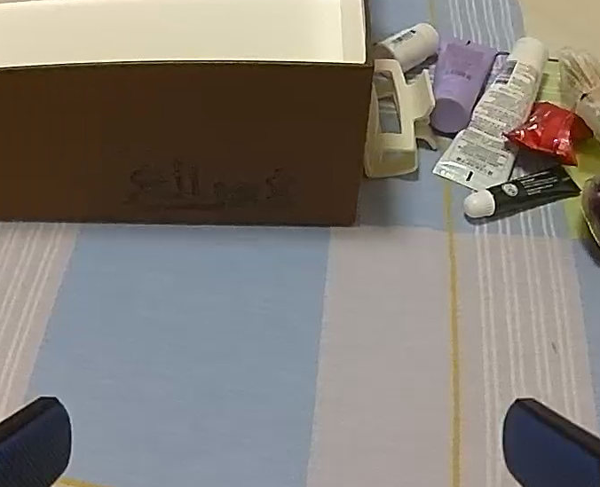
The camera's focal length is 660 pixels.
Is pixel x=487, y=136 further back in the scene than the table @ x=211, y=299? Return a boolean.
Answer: true
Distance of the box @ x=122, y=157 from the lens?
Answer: 13.3 inches
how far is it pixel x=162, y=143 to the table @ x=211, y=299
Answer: 3.4 inches
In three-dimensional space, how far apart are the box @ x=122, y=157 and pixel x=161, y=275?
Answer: 2.7 inches
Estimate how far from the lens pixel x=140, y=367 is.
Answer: 12.9 inches
